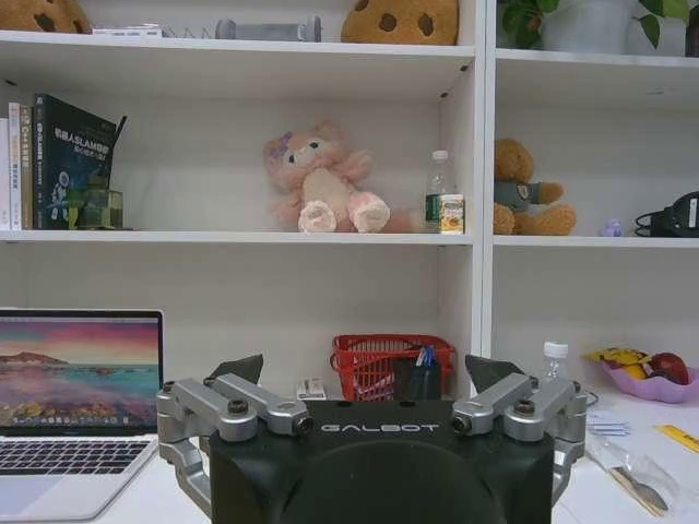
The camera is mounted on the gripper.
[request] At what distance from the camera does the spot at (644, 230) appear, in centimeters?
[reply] 102.6
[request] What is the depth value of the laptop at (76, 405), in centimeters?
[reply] 68.2
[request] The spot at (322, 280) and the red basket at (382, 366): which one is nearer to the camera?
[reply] red basket at (382, 366)
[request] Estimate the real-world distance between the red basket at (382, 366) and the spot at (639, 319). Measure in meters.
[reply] 0.698
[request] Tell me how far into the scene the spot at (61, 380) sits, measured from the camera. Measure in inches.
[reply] 26.7
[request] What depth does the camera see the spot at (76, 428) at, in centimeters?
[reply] 68.4
